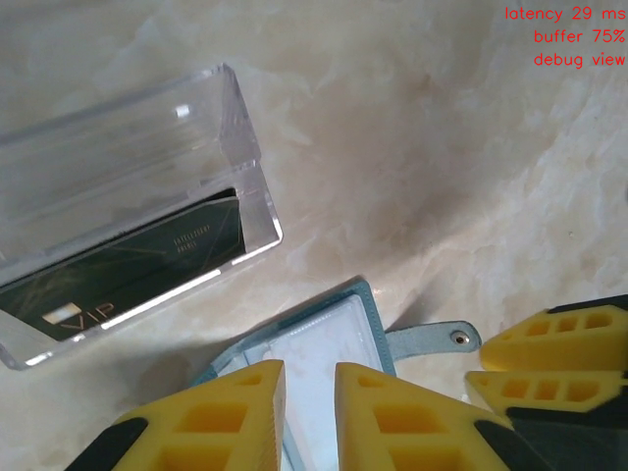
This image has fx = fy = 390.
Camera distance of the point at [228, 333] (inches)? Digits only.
7.9
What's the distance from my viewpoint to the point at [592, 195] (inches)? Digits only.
11.9
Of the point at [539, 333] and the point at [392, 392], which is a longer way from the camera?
point at [539, 333]
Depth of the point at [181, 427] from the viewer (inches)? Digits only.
2.5
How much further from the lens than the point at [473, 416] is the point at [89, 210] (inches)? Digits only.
4.0
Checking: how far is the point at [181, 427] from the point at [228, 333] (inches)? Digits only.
5.5
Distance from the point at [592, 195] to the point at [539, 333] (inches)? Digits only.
7.5
